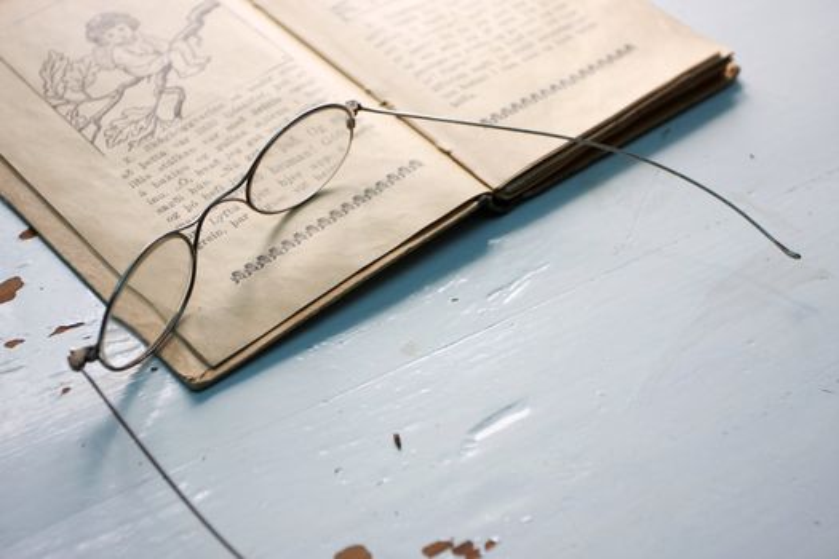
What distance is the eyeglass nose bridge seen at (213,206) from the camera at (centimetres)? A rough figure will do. Maybe 37 centimetres.
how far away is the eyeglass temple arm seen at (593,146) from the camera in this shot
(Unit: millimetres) It's about 388 millimetres away.
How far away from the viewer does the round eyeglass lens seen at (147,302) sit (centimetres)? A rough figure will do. Estimated at 36 centimetres.
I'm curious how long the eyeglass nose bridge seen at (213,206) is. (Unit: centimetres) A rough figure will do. It's about 2 centimetres long.
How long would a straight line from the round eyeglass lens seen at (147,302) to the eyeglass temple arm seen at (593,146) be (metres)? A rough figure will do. I get 0.13 metres.
